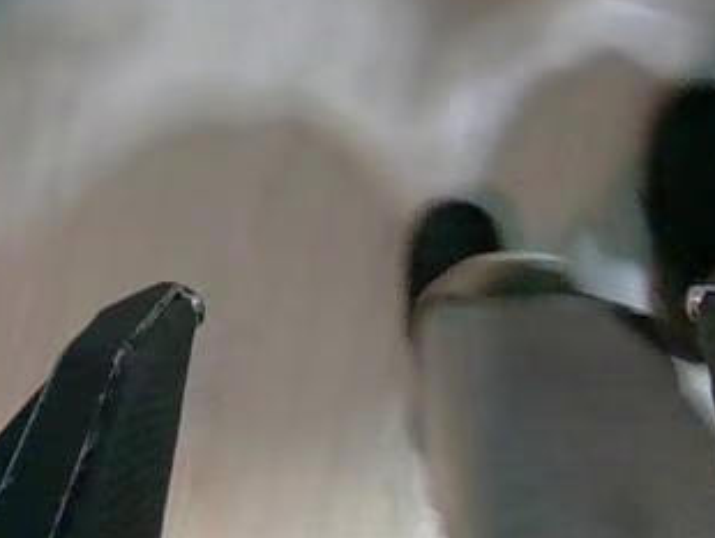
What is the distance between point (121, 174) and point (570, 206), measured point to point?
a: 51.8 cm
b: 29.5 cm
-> b
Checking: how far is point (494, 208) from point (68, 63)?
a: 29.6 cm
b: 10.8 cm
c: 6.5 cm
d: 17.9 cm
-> a
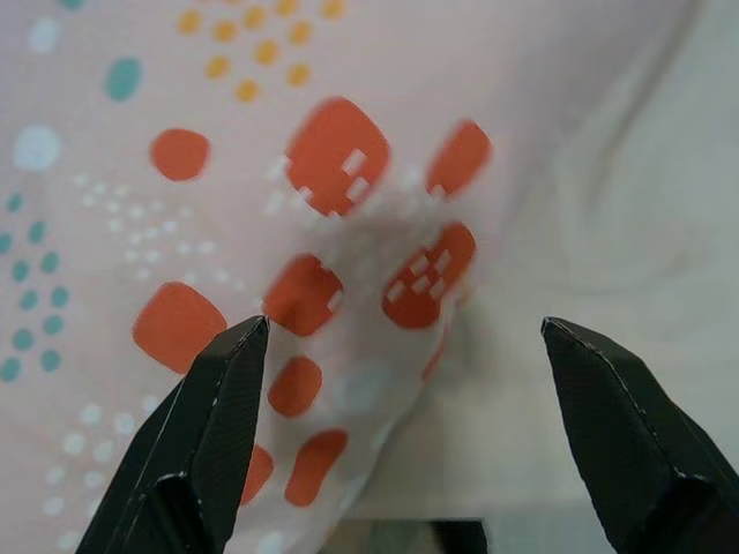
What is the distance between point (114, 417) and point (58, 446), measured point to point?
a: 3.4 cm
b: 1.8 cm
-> b
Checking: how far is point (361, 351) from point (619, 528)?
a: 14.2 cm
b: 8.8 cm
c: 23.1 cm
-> b
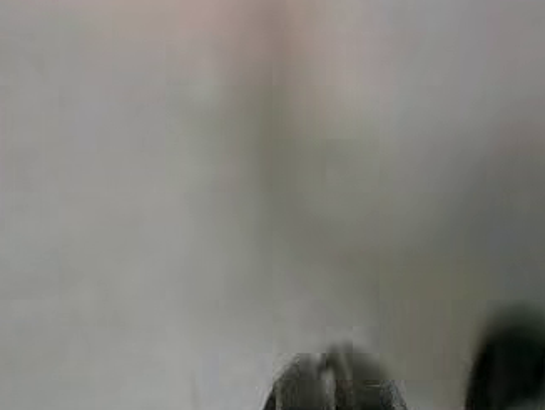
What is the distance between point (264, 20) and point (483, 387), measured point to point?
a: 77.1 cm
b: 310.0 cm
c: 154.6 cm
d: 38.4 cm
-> d
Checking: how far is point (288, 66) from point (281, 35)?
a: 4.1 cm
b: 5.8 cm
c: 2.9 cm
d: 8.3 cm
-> c
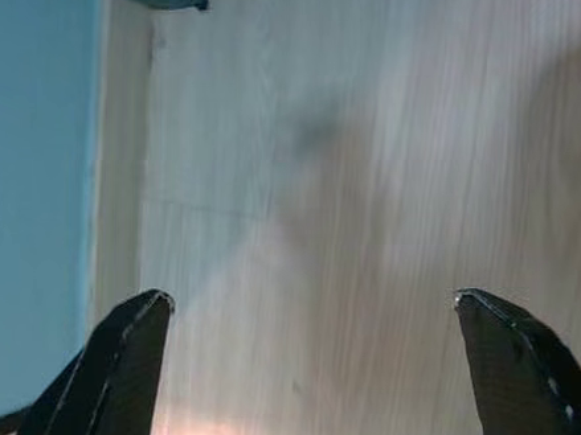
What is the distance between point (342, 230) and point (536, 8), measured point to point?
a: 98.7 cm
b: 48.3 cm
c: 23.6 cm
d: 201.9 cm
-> c
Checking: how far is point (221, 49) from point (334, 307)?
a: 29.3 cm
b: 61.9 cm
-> a
